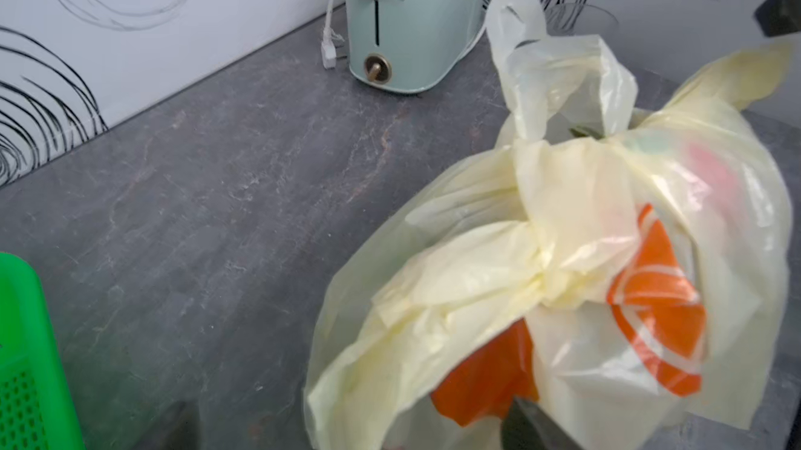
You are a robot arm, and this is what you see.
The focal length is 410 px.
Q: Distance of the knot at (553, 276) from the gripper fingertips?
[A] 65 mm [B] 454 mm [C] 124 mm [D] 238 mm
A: [A] 65 mm
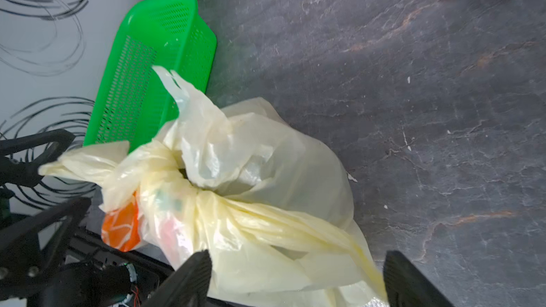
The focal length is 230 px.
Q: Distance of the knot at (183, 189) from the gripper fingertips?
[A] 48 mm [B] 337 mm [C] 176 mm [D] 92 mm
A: [D] 92 mm
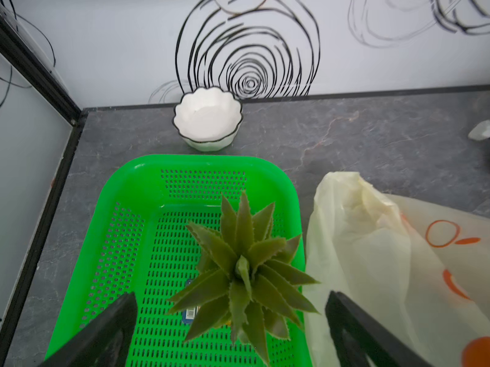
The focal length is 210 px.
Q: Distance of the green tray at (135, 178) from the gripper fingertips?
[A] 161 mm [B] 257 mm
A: [B] 257 mm
